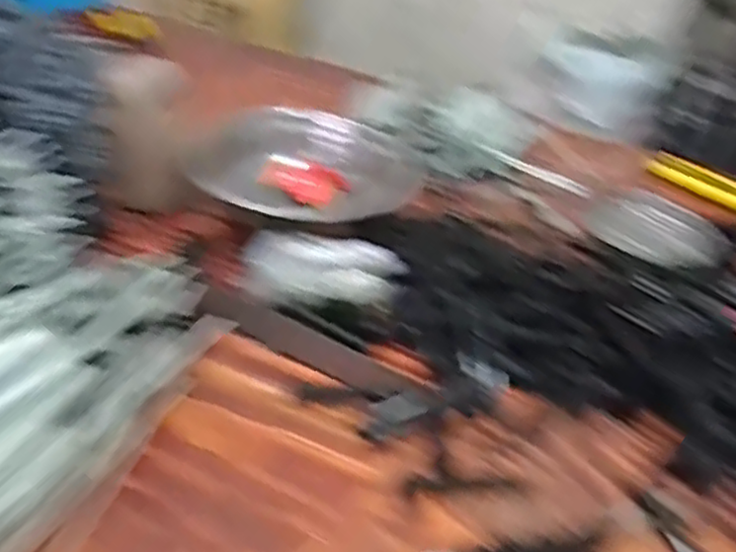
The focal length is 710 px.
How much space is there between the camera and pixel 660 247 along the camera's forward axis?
74.4 cm

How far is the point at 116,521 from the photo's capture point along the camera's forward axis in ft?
1.47

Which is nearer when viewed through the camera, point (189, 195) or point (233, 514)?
point (233, 514)

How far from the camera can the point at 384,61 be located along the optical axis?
1967 millimetres

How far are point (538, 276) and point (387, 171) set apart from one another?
182 mm

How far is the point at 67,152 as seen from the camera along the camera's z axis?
61.3 centimetres

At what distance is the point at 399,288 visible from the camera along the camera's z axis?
631mm

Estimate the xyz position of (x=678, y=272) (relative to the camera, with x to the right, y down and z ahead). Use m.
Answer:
(0.305, -0.004, 0.708)

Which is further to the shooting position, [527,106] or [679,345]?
[527,106]

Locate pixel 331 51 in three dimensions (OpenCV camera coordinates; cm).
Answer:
(-10.3, -62.9, 201.0)

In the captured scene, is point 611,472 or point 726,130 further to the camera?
point 726,130

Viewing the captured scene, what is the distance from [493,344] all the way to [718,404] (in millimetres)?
175

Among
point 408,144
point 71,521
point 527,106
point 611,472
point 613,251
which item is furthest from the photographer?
point 527,106

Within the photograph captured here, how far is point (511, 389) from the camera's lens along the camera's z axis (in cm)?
55.2

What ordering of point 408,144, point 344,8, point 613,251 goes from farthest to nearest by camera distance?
point 344,8 > point 408,144 > point 613,251

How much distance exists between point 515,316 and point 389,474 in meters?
0.18

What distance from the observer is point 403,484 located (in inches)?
19.31

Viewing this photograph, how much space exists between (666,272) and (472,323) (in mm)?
235

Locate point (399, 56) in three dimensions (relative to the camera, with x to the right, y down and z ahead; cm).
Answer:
(8.7, -60.2, 197.1)

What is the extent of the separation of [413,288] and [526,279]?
10.5 centimetres

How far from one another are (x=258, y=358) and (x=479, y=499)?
19.7 cm

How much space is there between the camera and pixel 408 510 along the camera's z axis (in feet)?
1.56

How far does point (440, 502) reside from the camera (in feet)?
1.58
